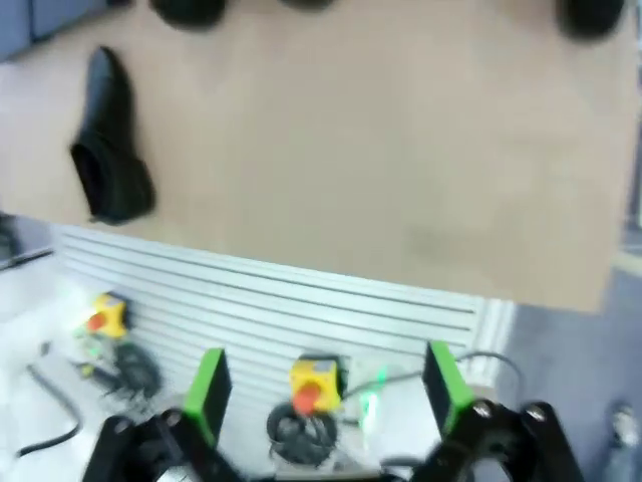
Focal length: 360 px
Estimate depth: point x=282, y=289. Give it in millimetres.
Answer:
Point x=282, y=289 sits about 610 millimetres away.
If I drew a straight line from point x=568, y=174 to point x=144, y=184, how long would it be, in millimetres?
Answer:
516 millimetres or so.
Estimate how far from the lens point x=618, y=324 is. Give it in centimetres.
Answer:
That's 107.5 centimetres.
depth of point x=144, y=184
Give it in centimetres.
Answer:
Roughly 44.9 centimetres from the viewpoint.
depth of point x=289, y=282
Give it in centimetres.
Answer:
It's roughly 60.2 centimetres from the lens.
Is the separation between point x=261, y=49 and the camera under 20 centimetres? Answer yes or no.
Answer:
no
